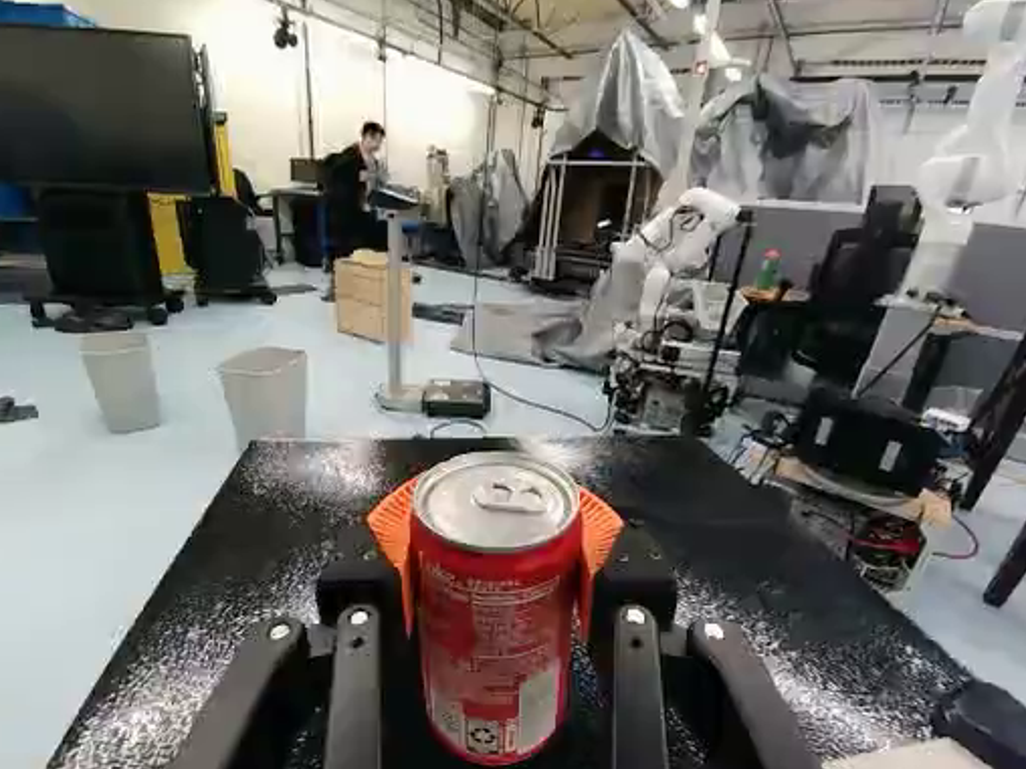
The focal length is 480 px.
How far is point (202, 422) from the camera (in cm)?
222.6
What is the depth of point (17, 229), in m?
4.45
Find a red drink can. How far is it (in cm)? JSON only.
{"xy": [495, 640], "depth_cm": 15.1}
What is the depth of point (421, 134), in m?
7.80
